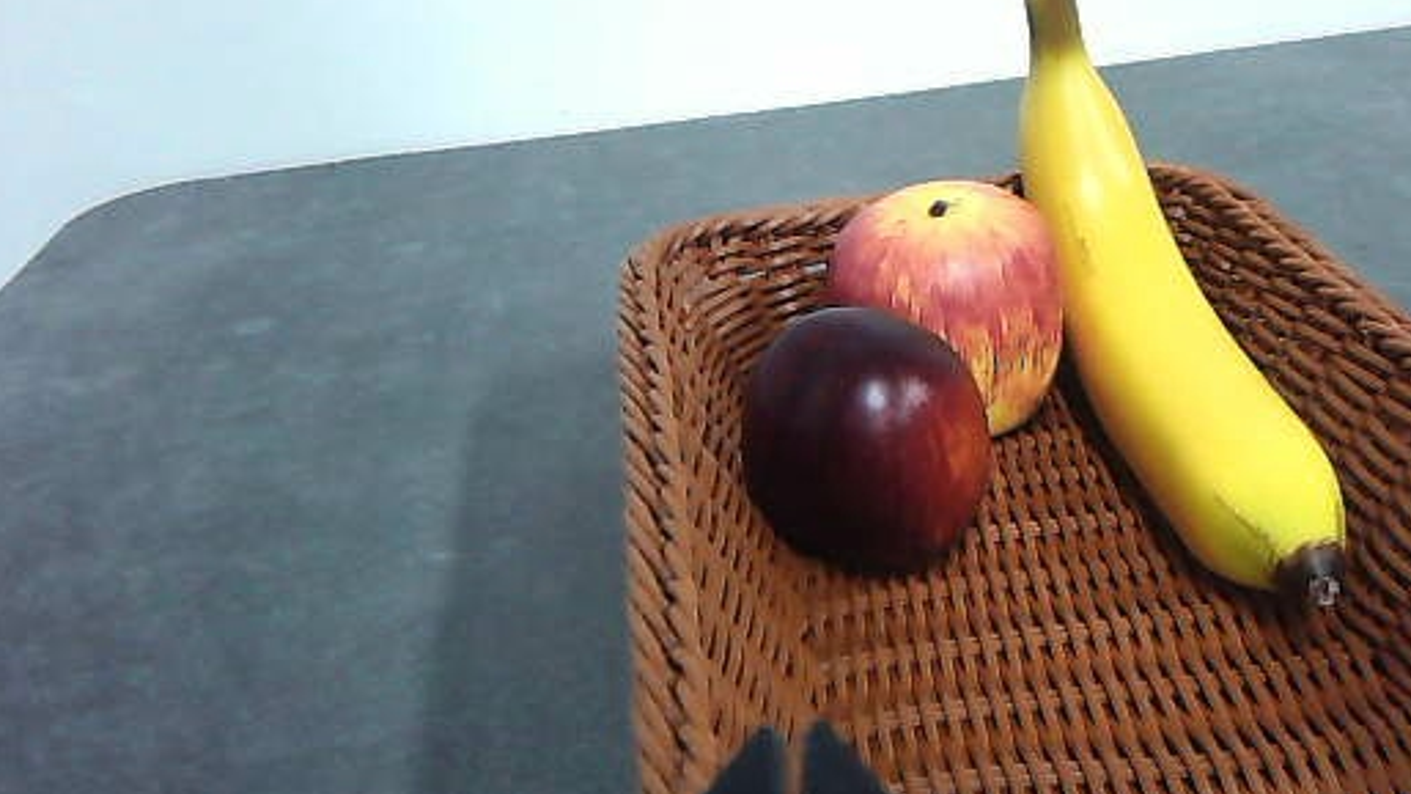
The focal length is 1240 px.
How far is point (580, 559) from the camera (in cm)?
35.6
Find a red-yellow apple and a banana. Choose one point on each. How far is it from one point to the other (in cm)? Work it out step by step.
Red-yellow apple: at (953, 256), depth ≈ 33.8 cm
Banana: at (1222, 454), depth ≈ 29.7 cm
Offset across the image ≈ 8.0 cm
Depth offset = 33.8 - 29.7 = 4.1 cm
Straight-line distance = sqrt(offset across the image^2 + depth offset^2) = sqrt(8.0^2 + 4.1^2) = 9.0 cm
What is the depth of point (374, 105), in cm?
67.0
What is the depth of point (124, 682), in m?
0.326
